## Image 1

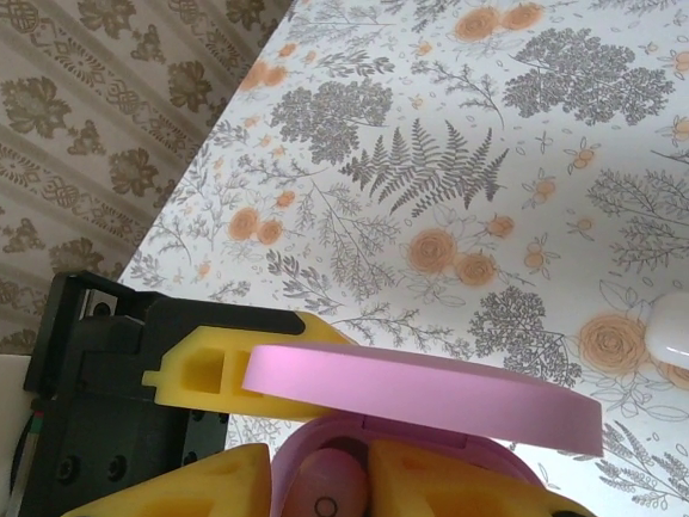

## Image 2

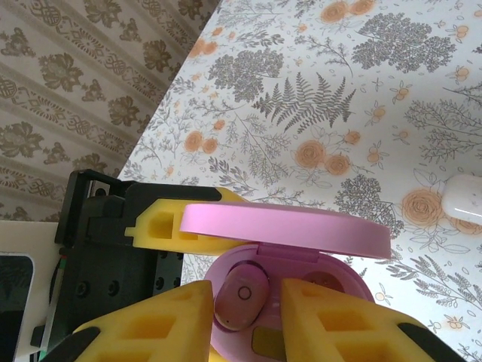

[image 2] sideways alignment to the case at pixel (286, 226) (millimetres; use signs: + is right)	9
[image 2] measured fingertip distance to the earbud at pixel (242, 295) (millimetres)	6
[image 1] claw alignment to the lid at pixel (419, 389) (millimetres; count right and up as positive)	(13, 32)
